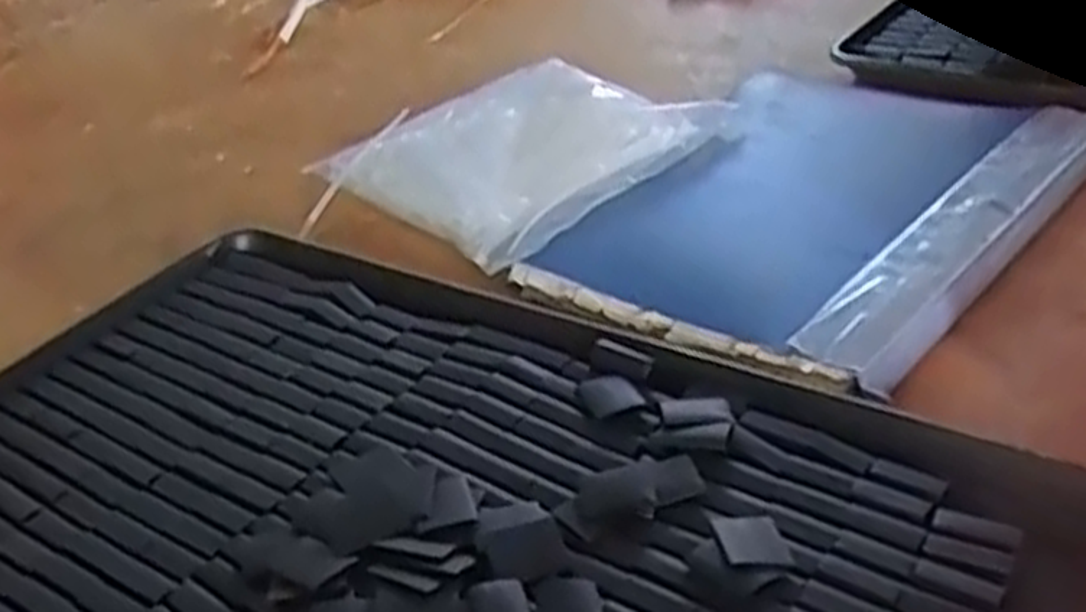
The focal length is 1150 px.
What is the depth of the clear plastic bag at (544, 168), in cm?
76.9
